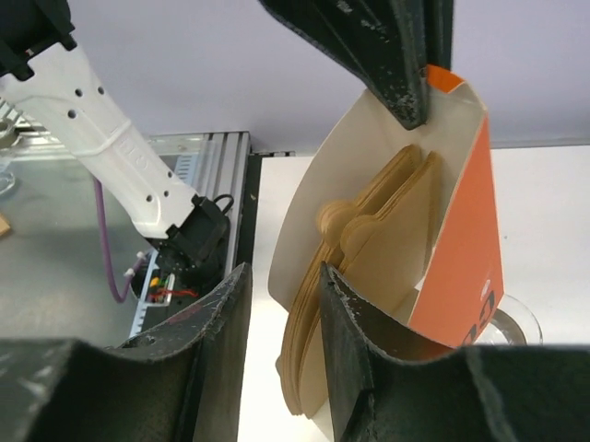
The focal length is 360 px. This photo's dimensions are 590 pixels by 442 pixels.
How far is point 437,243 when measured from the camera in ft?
0.433

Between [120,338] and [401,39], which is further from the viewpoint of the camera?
[120,338]

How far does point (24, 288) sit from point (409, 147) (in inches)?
23.94

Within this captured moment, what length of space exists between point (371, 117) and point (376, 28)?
0.136 feet

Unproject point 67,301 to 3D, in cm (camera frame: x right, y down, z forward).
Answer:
(-32.9, 11.3, 51.8)

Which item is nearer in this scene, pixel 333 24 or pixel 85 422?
pixel 85 422

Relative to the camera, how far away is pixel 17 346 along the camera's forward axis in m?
0.033

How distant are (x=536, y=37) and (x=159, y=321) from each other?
70.9cm

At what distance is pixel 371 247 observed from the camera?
0.484 feet

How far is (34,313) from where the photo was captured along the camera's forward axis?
0.509 metres

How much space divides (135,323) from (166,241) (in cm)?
16.4

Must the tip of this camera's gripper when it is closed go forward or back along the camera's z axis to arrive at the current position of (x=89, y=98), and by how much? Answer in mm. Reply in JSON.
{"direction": "forward", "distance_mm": 164}

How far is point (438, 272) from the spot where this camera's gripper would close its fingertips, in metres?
0.061

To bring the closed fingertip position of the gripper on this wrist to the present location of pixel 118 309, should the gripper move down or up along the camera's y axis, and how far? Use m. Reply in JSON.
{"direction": "down", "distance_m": 0.101}

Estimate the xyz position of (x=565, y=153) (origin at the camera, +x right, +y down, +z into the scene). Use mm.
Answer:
(477, -125, 630)

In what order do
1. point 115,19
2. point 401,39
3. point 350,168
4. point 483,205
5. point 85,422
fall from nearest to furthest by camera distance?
point 85,422 → point 401,39 → point 483,205 → point 350,168 → point 115,19

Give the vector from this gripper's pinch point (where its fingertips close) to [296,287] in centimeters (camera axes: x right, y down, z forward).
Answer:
(0.4, 0.9, 1.7)

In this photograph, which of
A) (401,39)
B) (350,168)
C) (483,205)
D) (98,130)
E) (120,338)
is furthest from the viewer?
(120,338)

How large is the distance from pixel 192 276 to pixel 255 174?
0.800 ft

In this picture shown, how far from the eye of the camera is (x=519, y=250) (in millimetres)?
523

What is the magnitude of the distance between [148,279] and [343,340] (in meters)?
0.505

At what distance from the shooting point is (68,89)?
0.298 meters

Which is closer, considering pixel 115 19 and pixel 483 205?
pixel 483 205

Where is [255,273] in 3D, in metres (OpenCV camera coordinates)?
(-0.057, 0.073, 0.531)

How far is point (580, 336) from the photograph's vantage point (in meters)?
0.447

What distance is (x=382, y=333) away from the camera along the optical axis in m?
0.080

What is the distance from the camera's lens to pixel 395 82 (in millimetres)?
127
